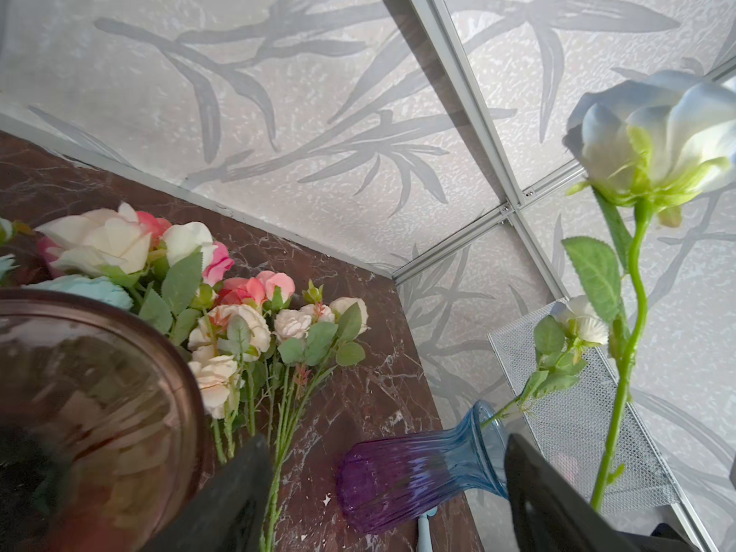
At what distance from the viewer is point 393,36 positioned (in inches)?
15.20

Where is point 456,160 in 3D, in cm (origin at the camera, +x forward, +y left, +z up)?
(61.5, -18.1, 21.8)

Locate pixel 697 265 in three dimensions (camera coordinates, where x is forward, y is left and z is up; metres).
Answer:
(0.573, -0.655, 0.019)

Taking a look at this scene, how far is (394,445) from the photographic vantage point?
409mm

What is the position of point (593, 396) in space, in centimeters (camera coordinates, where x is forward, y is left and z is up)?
(60.2, -45.9, -22.9)

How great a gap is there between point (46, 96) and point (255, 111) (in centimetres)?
20.3

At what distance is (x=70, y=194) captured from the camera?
1.121 feet

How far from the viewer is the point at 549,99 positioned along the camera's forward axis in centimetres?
54.2

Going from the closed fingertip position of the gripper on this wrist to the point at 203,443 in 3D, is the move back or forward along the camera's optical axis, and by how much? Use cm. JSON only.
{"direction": "forward", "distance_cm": 3.3}

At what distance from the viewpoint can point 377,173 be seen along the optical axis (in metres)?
0.584

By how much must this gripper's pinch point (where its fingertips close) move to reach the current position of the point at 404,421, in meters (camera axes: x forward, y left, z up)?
(0.531, -0.070, -0.225)

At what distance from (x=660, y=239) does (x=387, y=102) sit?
2.067ft

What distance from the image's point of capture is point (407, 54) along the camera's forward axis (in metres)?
0.409

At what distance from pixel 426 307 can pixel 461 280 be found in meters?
0.125

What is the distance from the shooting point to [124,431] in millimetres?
133

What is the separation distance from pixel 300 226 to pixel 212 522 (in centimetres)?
59.5

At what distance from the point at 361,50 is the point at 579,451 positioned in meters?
0.748

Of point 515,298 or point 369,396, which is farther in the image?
point 515,298

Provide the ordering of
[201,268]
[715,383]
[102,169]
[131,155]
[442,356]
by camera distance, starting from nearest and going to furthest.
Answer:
1. [201,268]
2. [102,169]
3. [131,155]
4. [715,383]
5. [442,356]

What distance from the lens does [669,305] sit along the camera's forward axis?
1.925ft

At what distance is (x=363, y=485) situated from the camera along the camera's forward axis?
1.323 feet

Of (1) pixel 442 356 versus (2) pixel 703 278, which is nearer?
(2) pixel 703 278

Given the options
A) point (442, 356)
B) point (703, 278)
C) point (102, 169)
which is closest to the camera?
point (102, 169)

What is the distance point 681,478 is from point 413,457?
557mm

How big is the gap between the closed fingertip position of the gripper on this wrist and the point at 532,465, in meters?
0.041

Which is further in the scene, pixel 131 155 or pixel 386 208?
pixel 386 208

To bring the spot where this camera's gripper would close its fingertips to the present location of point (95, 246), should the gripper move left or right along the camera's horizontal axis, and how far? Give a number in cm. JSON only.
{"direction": "left", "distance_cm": 21.6}
